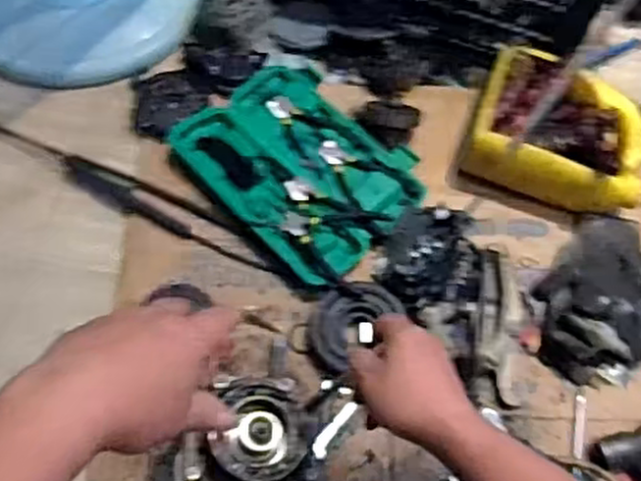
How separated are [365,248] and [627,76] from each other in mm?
491

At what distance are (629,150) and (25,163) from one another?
779mm

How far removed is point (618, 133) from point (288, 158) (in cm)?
42.3

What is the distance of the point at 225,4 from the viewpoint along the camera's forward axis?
1.06 metres

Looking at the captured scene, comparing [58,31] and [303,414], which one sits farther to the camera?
[58,31]

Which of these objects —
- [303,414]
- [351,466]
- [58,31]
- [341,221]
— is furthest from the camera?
[58,31]

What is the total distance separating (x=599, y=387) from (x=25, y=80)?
0.85m

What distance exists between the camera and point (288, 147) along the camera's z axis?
99.5 cm

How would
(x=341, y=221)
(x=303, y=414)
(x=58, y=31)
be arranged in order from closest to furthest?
(x=303, y=414), (x=341, y=221), (x=58, y=31)

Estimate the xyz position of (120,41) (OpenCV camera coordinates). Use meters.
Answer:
(-0.289, -0.287, 1.080)

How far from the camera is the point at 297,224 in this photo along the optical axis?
91.4cm

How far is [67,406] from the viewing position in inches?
13.74

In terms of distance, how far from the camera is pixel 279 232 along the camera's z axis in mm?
907

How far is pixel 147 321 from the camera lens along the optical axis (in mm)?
417

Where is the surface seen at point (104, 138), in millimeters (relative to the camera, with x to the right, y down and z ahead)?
(-287, -135, 996)

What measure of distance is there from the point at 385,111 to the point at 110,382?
0.72 metres

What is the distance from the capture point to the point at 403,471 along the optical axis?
2.734 ft

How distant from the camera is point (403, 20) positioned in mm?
1063

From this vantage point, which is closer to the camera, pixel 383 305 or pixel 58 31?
pixel 383 305

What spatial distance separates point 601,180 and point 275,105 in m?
0.43

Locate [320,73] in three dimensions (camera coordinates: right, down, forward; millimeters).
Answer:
(0, -239, 1074)

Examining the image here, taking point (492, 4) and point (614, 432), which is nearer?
point (614, 432)

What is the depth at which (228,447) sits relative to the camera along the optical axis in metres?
0.65
